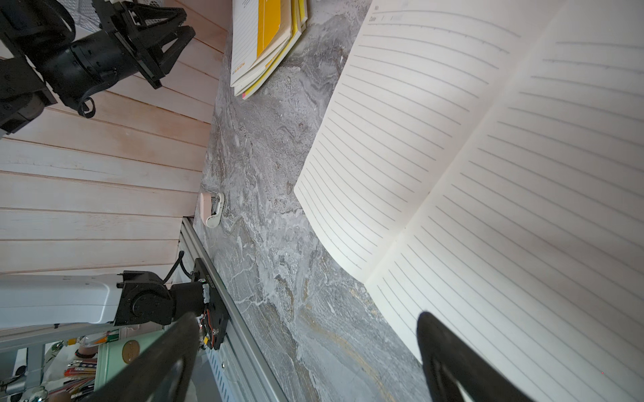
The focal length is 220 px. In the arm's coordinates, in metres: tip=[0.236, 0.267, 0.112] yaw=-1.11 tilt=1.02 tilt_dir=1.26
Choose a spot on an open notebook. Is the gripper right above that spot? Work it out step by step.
Open notebook: pixel (487, 174)
Spot straight below the gripper: (418, 292)
Error right in the picture: about 0.048 m
Error up in the picture: about 0.071 m
Picture right, in the arm's axes = (cos(yaw), sin(yaw)) = (cos(-1.11), sin(-1.11)) = (0.445, -0.896)
Picture up, in the arm's axes = (-sin(yaw), cos(yaw)) = (0.896, 0.445)
Move = error right * picture right + error up * picture up = 0.048 * (0.445, -0.896) + 0.071 * (0.896, 0.445) = (0.085, -0.011) m
Goal = tip + move = (0.236, 0.267) + (0.085, -0.011) = (0.321, 0.256) m
Length of the move = sqrt(0.085^2 + (-0.011)^2) = 0.086 m
Lined up (within 0.02 m)? 0.086 >= 0.02, so no
